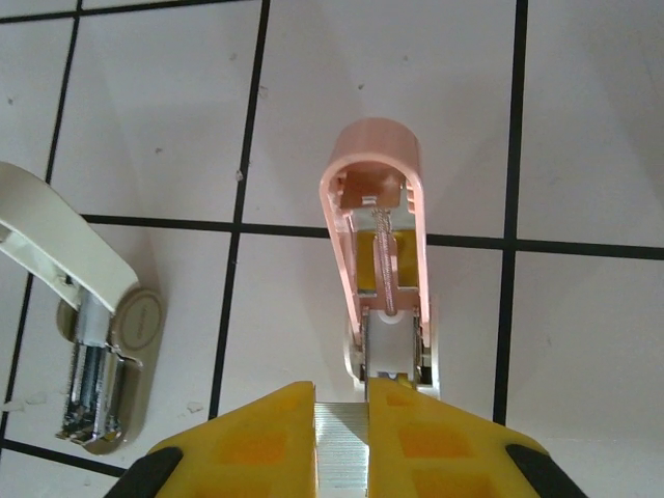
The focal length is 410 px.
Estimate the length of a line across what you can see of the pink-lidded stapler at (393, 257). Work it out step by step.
True size ~ 2.1 cm
Edges: (337, 263), (425, 255)
Size in the image = sqrt((425 - 337)**2 + (263 - 255)**2) = 88 px
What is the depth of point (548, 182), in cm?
13.4
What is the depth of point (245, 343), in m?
0.154
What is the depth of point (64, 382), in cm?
17.2
